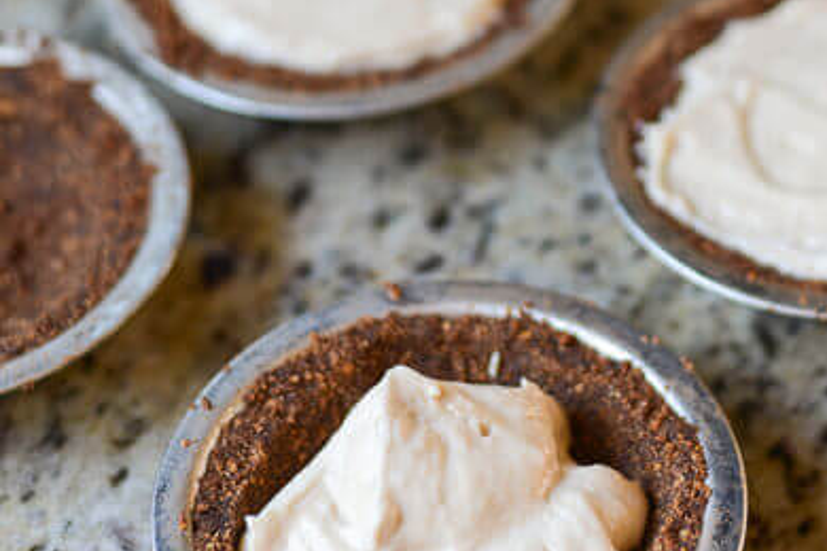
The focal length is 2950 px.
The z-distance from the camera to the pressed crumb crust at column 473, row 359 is 0.634 m.
